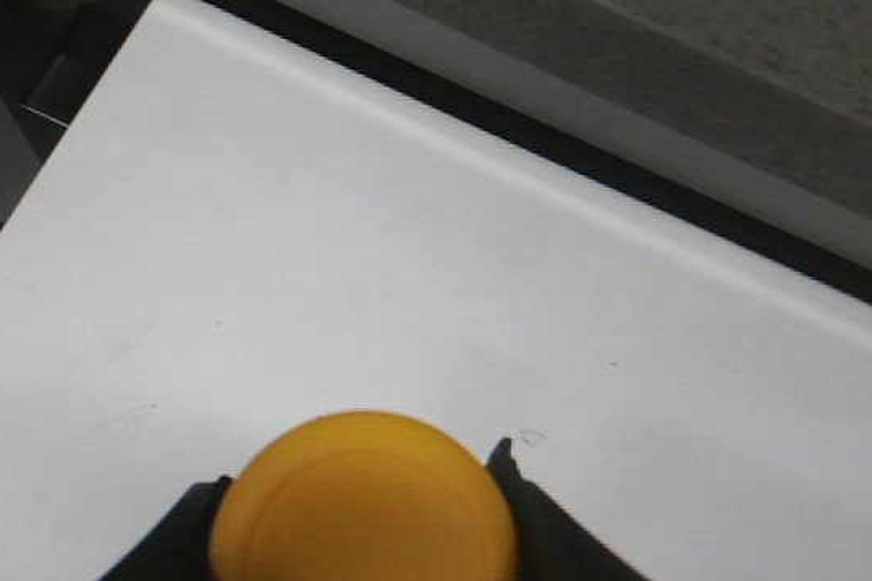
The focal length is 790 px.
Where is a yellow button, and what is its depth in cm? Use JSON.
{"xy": [363, 542], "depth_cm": 10.0}
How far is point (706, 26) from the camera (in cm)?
25.5
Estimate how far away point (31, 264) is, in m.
0.32
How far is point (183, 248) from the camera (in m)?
0.32
